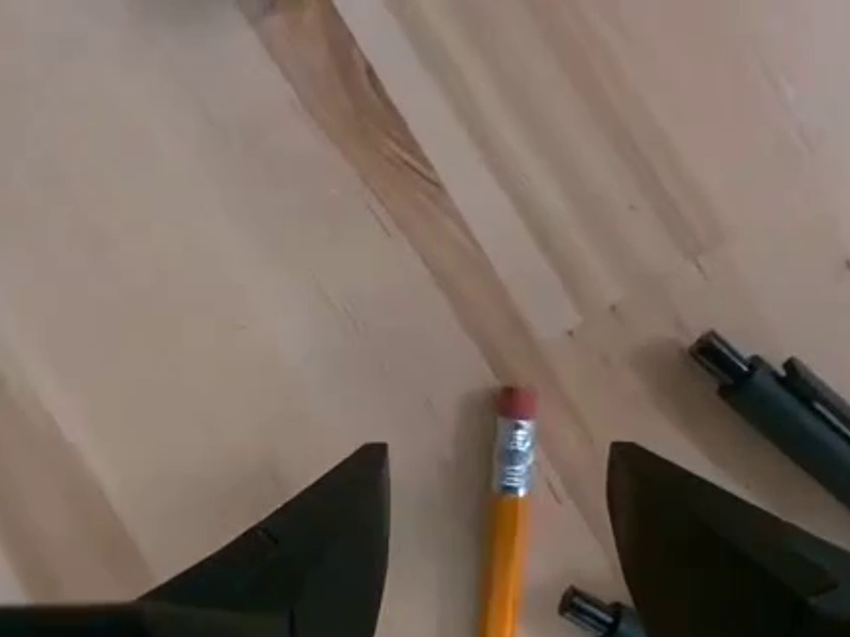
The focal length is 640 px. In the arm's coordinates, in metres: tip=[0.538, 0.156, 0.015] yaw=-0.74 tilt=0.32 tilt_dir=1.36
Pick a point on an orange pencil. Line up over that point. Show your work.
Orange pencil: pixel (499, 572)
Going straight down, the gripper lands at: (513, 453)
Offset right in the image ~ -0.002 m
Offset up in the image ~ -0.023 m
Image right, in the arm's axes = (cos(yaw), sin(yaw)) = (cos(-0.74), sin(-0.74)) = (0.738, -0.674)
Image up, in the arm's axes = (-sin(yaw), cos(yaw)) = (0.674, 0.738)
Move = offset right * image right + offset up * image up = -0.002 * (0.738, -0.674) + (-0.023) * (0.674, 0.738) = (-0.017, -0.016) m
Goal = tip + move = (0.538, 0.156) + (-0.017, -0.016) = (0.521, 0.140) m
Distance to move = sqrt((-0.017)**2 + (-0.016)**2) = 0.023 m
Lined up before moving (within 0.02 m)? 0.023 >= 0.02, so no
